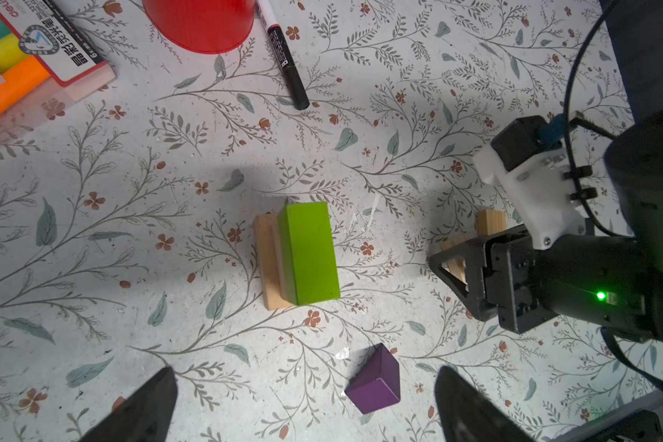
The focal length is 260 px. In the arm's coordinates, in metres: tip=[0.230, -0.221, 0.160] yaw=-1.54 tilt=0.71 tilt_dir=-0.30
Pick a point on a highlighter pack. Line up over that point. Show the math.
Highlighter pack: at (16, 63)
Going straight down, the gripper lands at: (257, 327)
Error right in the image ≈ -0.191 m
Error up in the image ≈ 0.192 m
Image right, in the arm's axes = (cos(yaw), sin(yaw)) = (cos(-1.54), sin(-1.54)) = (0.031, -1.000)
Image up, in the arm's axes = (-sin(yaw), cos(yaw)) = (1.000, 0.031)
Move = error right × image right + error up × image up = -0.191 × (0.031, -1.000) + 0.192 × (1.000, 0.031) = (0.186, 0.197) m
Target = tip + move = (0.230, -0.221) + (0.186, 0.197) = (0.416, -0.024) m
Length of the move = √(0.186² + 0.197²) = 0.271 m
Lined up before the move (within 0.02 m)? 0.271 ≥ 0.02, so no
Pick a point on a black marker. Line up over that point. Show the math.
Black marker: at (277, 47)
Going straight down, the gripper lands at: (257, 327)
Error right in the image ≈ 0.011 m
Error up in the image ≈ 0.259 m
Image right, in the arm's axes = (cos(yaw), sin(yaw)) = (cos(-1.54), sin(-1.54)) = (0.031, -1.000)
Image up, in the arm's axes = (-sin(yaw), cos(yaw)) = (1.000, 0.031)
Move = error right × image right + error up × image up = 0.011 × (0.031, -1.000) + 0.259 × (1.000, 0.031) = (0.259, -0.003) m
Target = tip + move = (0.230, -0.221) + (0.259, -0.003) = (0.489, -0.224) m
Length of the move = √(0.259² + (-0.003)²) = 0.259 m
Lined up before the move (within 0.02 m)? 0.259 ≥ 0.02, so no
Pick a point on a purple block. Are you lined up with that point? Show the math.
Purple block: at (373, 390)
Going straight down, the gripper lands at: (257, 327)
Error right in the image ≈ 0.101 m
Error up in the image ≈ -0.052 m
Image right, in the arm's axes = (cos(yaw), sin(yaw)) = (cos(-1.54), sin(-1.54)) = (0.031, -1.000)
Image up, in the arm's axes = (-sin(yaw), cos(yaw)) = (1.000, 0.031)
Move = error right × image right + error up × image up = 0.101 × (0.031, -1.000) + (-0.052) × (1.000, 0.031) = (-0.049, -0.103) m
Target = tip + move = (0.230, -0.221) + (-0.049, -0.103) = (0.181, -0.324) m
Length of the move = √((-0.049)² + (-0.103)²) = 0.114 m
Lined up (within 0.02 m)? 0.114 ≥ 0.02, so no
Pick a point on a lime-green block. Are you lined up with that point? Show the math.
Lime-green block: at (308, 254)
Going straight down, the gripper lands at: (257, 327)
Error right in the image ≈ 0.022 m
Error up in the image ≈ 0.051 m
Image right, in the arm's axes = (cos(yaw), sin(yaw)) = (cos(-1.54), sin(-1.54)) = (0.031, -1.000)
Image up, in the arm's axes = (-sin(yaw), cos(yaw)) = (1.000, 0.031)
Move = error right × image right + error up × image up = 0.022 × (0.031, -1.000) + 0.051 × (1.000, 0.031) = (0.052, -0.020) m
Target = tip + move = (0.230, -0.221) + (0.052, -0.020) = (0.282, -0.241) m
Length of the move = √(0.052² + (-0.020)²) = 0.056 m
Lined up (within 0.02 m)? 0.056 ≥ 0.02, so no
